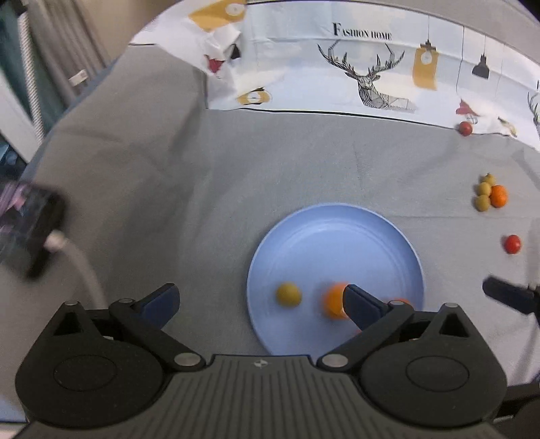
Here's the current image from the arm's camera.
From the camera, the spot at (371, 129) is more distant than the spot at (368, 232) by 4 in.
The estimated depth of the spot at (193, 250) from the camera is 12 in.
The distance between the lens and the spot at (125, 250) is 8 in.
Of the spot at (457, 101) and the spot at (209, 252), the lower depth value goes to the spot at (209, 252).
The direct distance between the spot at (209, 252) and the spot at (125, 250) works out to 4 in.
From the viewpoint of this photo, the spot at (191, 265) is 11 in away.
